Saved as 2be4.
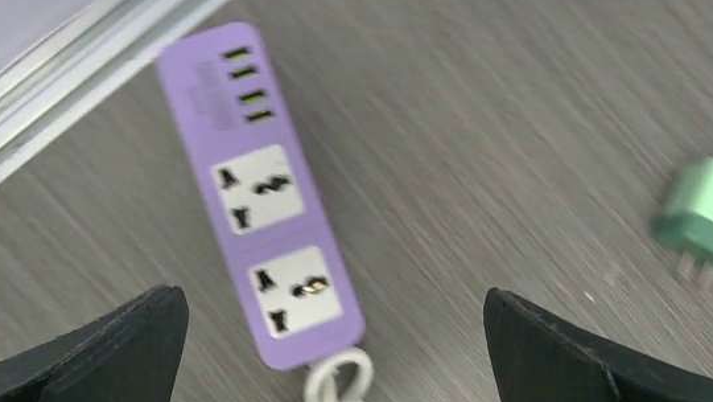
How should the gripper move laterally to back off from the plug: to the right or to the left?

left

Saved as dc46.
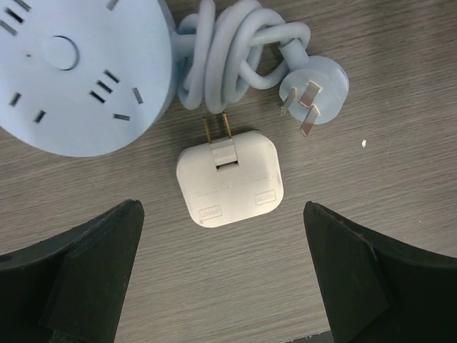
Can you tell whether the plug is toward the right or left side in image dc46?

right

